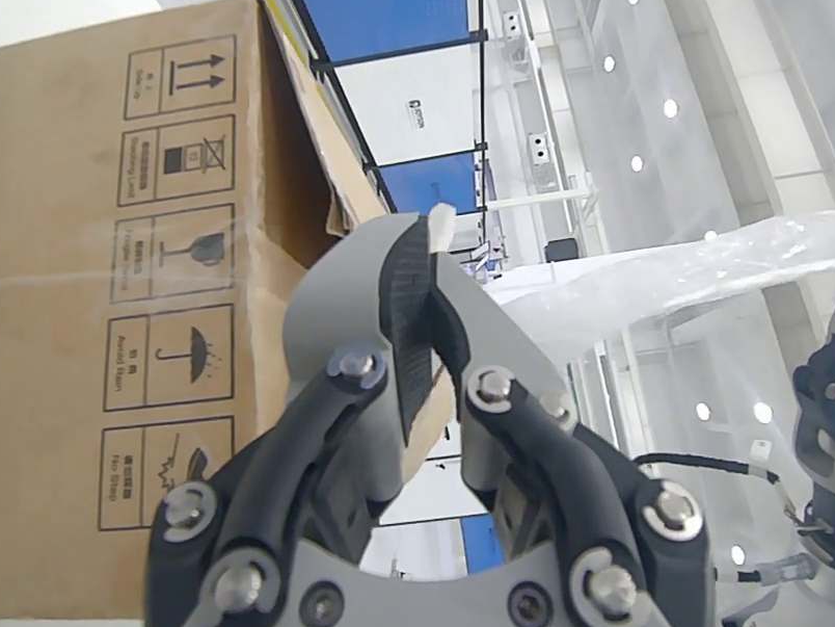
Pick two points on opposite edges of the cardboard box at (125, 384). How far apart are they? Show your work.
Actual span ≈ 23.0 cm
Endpoints: (103, 616), (161, 13)
Span in the image = √((161 − 103)² + (616 − 13)²) = 606 px
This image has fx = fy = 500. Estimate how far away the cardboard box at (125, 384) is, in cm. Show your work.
Depth = focal length × actual span ÷ span in the image = 500 × 23.0 ÷ 606 = 19.0 cm
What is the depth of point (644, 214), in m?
7.039
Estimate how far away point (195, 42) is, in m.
0.205
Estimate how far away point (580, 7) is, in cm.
717.2
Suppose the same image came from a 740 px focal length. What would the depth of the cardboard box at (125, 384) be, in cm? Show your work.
Depth = focal length × actual span ÷ span in the image = 740 × 23.0 ÷ 606 = 28.1 cm
